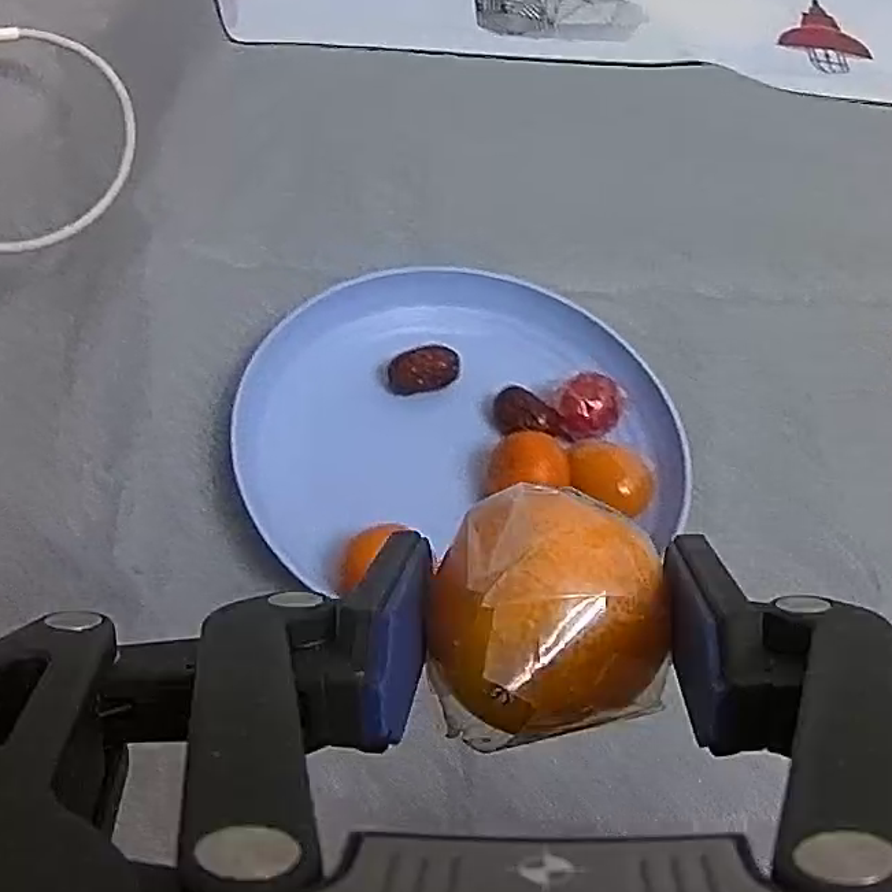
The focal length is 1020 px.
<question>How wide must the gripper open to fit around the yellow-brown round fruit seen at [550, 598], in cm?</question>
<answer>about 3.2cm</answer>
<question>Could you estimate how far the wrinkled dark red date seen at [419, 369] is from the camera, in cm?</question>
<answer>about 45.1cm</answer>
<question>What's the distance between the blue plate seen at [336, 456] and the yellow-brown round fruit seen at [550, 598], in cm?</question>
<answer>about 31.4cm</answer>
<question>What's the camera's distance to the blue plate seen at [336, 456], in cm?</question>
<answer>about 42.2cm</answer>
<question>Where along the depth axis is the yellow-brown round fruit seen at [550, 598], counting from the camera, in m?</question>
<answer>about 0.124m</answer>
